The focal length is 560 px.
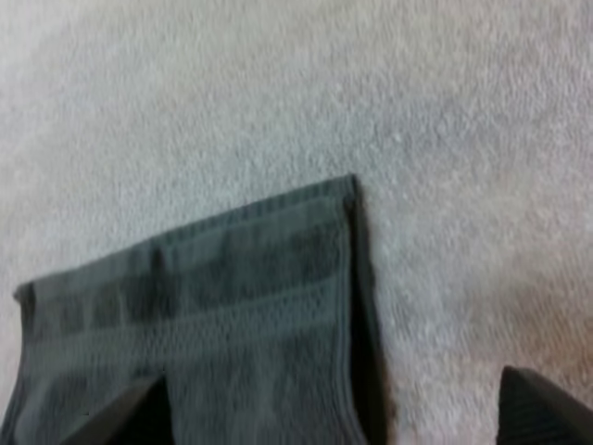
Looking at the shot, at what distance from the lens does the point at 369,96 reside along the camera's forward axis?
0.30 meters

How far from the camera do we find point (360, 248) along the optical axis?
27.9 cm

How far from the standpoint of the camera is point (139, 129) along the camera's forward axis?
40.1cm

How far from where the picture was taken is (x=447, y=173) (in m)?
0.27

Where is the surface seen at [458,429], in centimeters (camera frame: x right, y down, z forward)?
(6.6, 8.4, 24.1)

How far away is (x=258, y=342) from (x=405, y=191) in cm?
10.9

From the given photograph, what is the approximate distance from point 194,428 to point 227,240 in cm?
10.5

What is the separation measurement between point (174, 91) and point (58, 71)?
15.0 cm

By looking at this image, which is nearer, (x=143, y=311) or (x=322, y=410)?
(x=322, y=410)

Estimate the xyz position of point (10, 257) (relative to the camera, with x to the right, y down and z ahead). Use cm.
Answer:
(-23.9, 2.1, 46.5)

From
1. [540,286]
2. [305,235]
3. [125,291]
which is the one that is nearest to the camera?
[540,286]

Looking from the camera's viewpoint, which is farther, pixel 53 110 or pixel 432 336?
pixel 53 110

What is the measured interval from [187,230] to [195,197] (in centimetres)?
2.2

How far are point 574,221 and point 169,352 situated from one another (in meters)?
0.23

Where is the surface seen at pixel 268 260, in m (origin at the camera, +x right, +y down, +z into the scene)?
(-0.019, 0.016, 0.307)

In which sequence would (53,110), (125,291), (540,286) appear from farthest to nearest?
(53,110) → (125,291) → (540,286)

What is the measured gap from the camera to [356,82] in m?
0.30

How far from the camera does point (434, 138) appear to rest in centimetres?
27.2

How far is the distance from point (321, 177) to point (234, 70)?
10.4 cm

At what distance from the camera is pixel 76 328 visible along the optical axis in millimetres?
400

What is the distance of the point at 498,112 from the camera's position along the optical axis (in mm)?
257

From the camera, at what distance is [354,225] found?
28.4 cm

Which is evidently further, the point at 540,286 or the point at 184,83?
the point at 184,83
